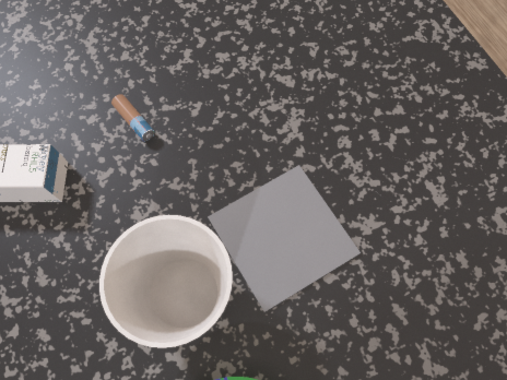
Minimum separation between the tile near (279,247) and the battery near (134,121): 9.5cm
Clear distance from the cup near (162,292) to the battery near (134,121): 11.3cm
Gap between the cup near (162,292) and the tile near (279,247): 1.7cm
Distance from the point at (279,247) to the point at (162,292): 10.5cm
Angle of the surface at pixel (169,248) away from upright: 10 deg
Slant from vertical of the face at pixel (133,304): 10 deg
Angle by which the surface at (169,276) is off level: 0 deg
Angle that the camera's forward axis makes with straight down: 21 deg
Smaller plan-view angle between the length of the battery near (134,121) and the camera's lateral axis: 50 deg
